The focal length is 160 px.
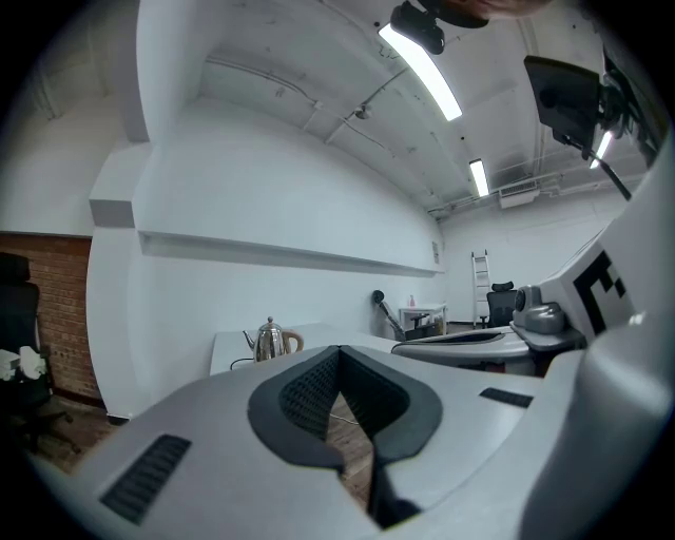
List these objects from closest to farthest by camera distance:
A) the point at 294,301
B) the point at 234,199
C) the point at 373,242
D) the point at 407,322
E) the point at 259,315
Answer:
the point at 234,199
the point at 259,315
the point at 294,301
the point at 373,242
the point at 407,322

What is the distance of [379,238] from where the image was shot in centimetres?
221.3

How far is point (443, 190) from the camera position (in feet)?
10.04

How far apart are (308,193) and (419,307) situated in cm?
236.7

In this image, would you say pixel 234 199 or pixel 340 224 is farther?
pixel 340 224

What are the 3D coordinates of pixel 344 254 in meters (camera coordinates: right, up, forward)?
(0.070, 0.168, 1.771)

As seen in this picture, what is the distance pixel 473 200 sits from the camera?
298.9 centimetres

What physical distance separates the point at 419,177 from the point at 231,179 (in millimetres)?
2934

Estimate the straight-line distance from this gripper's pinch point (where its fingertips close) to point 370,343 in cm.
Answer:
96.1

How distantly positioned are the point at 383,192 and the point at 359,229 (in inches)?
41.93

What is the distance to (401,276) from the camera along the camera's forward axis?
2725mm

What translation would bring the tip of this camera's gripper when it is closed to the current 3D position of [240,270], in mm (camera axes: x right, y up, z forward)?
(-838, 46, 1132)

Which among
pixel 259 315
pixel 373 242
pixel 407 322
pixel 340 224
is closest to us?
pixel 259 315

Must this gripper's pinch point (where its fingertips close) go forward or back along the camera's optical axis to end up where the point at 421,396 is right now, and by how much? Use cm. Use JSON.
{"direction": "back", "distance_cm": 6.1}

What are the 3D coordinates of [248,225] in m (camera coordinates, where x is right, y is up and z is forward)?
(-0.731, 0.364, 1.176)

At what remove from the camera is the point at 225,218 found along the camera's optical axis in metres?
1.07

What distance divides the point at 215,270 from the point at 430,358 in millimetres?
1473

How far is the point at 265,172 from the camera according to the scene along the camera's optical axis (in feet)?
4.25

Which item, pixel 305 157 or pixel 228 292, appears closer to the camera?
pixel 228 292

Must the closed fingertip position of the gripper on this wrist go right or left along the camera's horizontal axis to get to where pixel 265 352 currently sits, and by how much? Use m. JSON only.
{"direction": "left", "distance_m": 0.294}

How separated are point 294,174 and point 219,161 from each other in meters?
0.73

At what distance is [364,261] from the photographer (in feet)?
6.92

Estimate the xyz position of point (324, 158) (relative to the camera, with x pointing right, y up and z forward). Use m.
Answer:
(-0.173, 1.398, 1.764)

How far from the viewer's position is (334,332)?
1.25m

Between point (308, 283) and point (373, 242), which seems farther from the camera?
point (373, 242)

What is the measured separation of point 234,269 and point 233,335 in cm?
54.2

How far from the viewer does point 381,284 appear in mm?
2353
